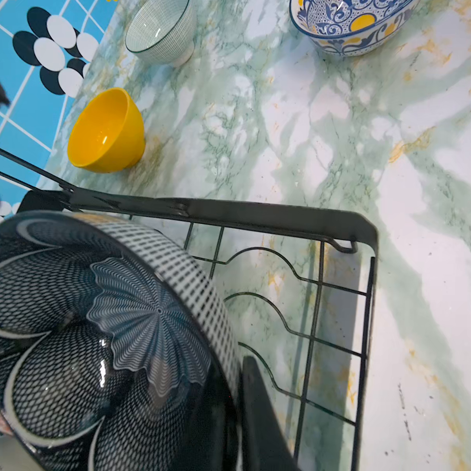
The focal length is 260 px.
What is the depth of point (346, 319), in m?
0.192
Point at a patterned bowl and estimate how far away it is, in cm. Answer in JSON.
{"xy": [154, 50], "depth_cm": 34.3}
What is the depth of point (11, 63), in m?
0.480
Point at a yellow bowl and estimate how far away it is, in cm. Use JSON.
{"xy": [118, 139], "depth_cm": 30.9}
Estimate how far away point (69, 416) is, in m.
0.120
